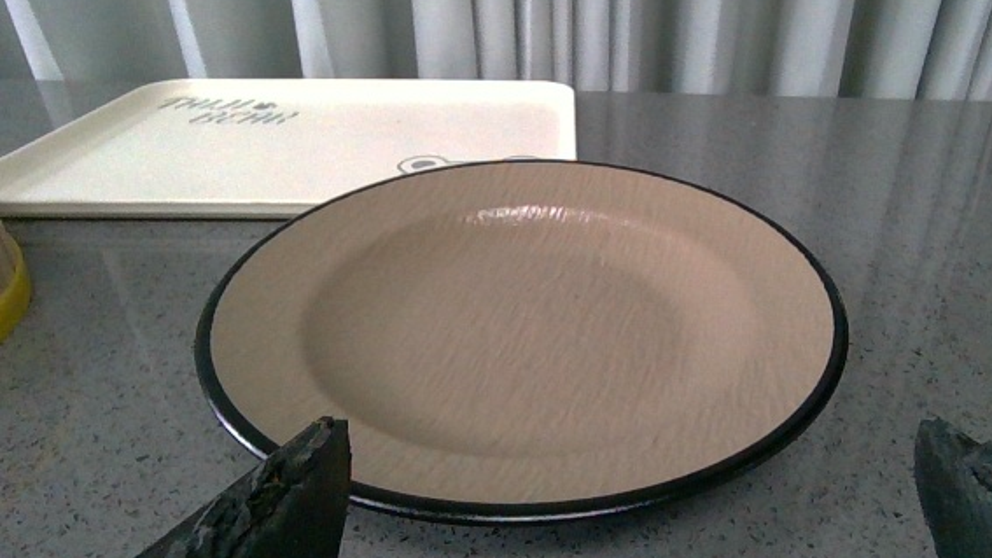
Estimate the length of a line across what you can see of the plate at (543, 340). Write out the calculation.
True span ≈ 20.5 cm
Edges: (196, 350), (845, 332)
Span in pixels = √((845 − 196)² + (350 − 332)²) = 649 px
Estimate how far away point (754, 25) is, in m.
0.644
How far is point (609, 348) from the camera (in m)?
0.273
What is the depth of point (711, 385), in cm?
23.5
